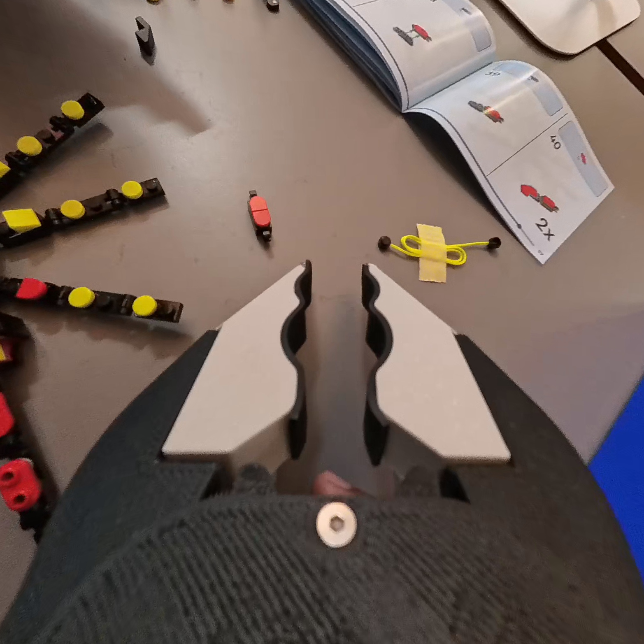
Can you tell how far point x=3, y=273 is from the camera? Give it in cm. Digits only.
=> 13.9
What depth does the camera see point x=373, y=135 at? Give it in cm. Digits only.
=> 19.1
Report the depth value at point x=158, y=293. Give it in cm. Digits only.
=> 14.9
Distance from point x=75, y=236 to point x=601, y=98? Give it in cm. Digits only.
=> 37.3
How far into the scene is point x=132, y=108, counting from the camera? Give it in cm. Digits only.
=> 16.6
What is the distance between the camera and point x=151, y=471? Give it in cm. Digits only.
=> 6.5
